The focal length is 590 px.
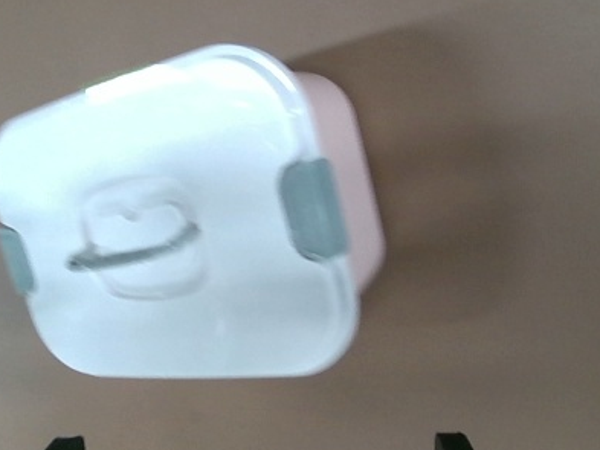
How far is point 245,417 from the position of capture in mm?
670

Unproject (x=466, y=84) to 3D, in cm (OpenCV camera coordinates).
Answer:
(13.1, -11.0, 46.4)

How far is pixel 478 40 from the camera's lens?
0.451m

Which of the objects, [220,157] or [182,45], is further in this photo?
[182,45]

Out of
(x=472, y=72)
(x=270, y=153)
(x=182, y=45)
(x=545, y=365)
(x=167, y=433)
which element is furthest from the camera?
(x=167, y=433)

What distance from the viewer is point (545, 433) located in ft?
1.664

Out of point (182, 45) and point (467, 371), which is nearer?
point (467, 371)

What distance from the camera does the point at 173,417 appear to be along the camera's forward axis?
2.394ft

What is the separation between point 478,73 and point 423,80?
44mm

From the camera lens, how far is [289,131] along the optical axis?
0.379 metres

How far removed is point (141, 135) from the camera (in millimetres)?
436

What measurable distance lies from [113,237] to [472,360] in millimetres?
327

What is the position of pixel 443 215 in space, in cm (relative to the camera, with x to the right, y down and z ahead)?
(12.1, -0.8, 50.0)

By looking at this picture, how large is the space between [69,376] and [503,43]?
689 millimetres

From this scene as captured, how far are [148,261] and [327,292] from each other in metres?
0.157

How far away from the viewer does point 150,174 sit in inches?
17.55

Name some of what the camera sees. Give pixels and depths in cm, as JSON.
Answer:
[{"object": "box", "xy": [174, 275], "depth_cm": 46.3}]

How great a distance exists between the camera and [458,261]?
0.505 m
